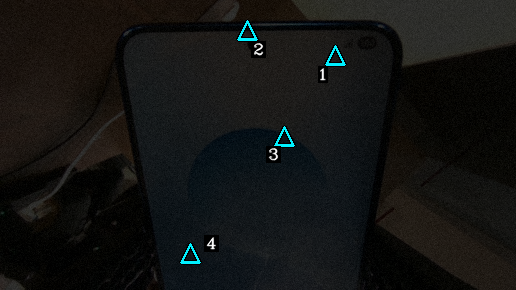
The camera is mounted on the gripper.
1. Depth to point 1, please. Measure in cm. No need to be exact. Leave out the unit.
7
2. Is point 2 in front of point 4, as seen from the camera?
Yes.
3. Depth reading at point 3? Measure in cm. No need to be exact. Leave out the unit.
8
